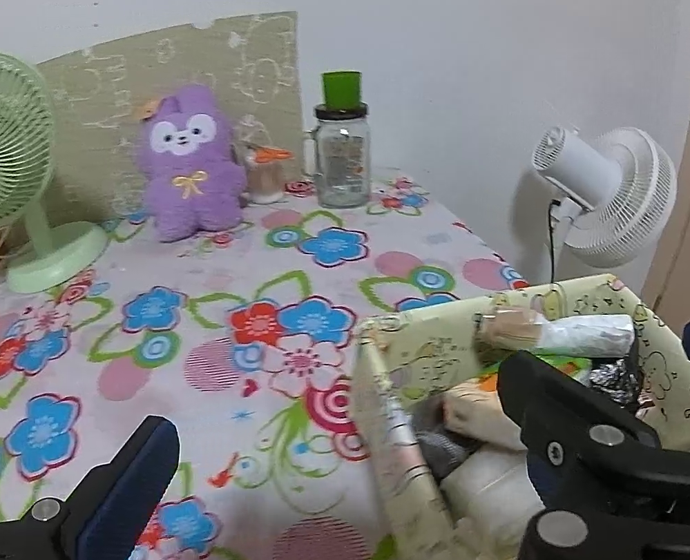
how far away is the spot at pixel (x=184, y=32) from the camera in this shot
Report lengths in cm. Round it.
roughly 52 cm
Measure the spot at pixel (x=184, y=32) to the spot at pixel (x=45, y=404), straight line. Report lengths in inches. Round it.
roughly 21 in
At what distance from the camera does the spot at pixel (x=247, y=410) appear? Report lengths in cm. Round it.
roughly 31 cm
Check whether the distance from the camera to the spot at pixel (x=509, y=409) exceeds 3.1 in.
yes
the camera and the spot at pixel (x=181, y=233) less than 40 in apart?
yes
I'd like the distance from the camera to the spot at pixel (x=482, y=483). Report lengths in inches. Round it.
roughly 7 in
